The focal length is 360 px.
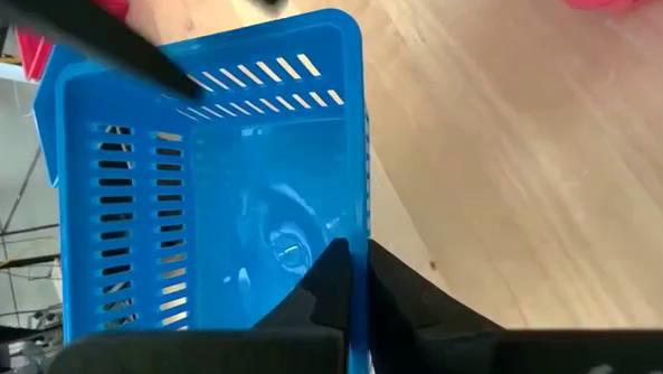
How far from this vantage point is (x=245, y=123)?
17.0cm

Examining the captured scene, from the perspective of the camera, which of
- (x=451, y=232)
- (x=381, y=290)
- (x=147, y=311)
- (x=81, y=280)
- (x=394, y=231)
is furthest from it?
(x=394, y=231)

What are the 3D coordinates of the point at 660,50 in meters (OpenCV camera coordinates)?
(0.126, -0.052, 0.141)

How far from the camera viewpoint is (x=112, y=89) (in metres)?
0.14

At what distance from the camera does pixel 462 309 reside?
0.07 metres

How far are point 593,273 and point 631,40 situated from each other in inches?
3.75

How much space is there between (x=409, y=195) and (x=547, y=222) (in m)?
0.07

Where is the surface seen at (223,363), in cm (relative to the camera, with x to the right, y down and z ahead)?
(-1.1, 1.7, 3.5)

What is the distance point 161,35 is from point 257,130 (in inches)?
10.77

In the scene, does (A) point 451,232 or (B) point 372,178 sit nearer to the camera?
(A) point 451,232

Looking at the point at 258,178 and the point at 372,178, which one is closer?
the point at 258,178

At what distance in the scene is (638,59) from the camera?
145mm

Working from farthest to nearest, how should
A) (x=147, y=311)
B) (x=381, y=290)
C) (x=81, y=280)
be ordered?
(x=147, y=311) → (x=81, y=280) → (x=381, y=290)

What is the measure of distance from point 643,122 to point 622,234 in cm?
4.5

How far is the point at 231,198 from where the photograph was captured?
173 millimetres

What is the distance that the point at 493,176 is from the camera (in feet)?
0.58

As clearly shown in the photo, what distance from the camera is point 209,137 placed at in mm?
176

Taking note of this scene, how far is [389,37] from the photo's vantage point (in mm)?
211

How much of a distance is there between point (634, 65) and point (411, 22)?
104 millimetres

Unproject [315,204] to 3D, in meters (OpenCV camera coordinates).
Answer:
(-0.007, 0.008, 0.160)

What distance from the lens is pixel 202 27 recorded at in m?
0.32

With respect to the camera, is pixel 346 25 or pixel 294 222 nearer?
pixel 346 25
